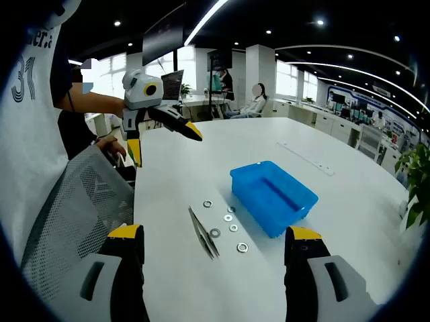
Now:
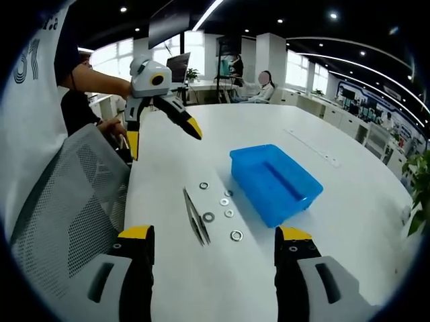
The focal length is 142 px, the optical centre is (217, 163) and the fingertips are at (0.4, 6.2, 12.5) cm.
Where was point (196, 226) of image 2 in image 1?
[204, 242]
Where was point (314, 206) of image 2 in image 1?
[311, 214]
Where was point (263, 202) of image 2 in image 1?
[264, 216]
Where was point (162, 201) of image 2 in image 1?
[169, 220]
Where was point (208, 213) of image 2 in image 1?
[214, 229]
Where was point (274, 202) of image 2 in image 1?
[274, 215]
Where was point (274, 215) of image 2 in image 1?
[275, 226]
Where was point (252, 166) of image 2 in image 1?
[251, 182]
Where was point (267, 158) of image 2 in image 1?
[265, 174]
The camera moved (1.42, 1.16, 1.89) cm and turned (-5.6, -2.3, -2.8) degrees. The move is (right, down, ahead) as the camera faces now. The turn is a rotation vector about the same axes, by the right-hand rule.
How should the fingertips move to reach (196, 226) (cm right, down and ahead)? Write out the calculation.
In image 1: (204, 242)
Lens distortion: large, but it mostly cancels out here
Without the rotation = (204, 242) rotated by (5.6, 2.3, 2.8) degrees = (207, 224)
Parallax in x = 207 - 196 = 11 px
Pixels from centre = 207 - 217 = -10 px
Depth = (focal length · move right - pixels from centre · move ahead) / parallax = (142 · 1.42 - (-10) · 1.89) / 11 = (201.64 - (-18.9)) / 11 = 220.54 / 11 = 20.0 cm
Right of the camera ≈ -3.2 cm
Down from the camera ≈ 9.7 cm
Offset = (right, down, depth) - fingertips = (-3.2, 9.7, 20.0) - (0.4, 6.2, 12.5) = (-3.6, 3.5, 7.5) cm
If I closed now, would that point be between the fingertips? no
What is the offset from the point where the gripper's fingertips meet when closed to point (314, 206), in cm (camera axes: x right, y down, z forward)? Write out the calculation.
In image 1: (311, 214)
Lens distortion: too large to triangulate
Depth by eye ≈ 23.5 cm
Right of the camera ≈ 20.1 cm
Down from the camera ≈ 8.8 cm
Offset = (right, down, depth) - fingertips = (20.1, 8.8, 23.5) - (0.4, 6.2, 12.5) = (19.7, 2.6, 11.0) cm
If I closed now, would that point be between the fingertips? no
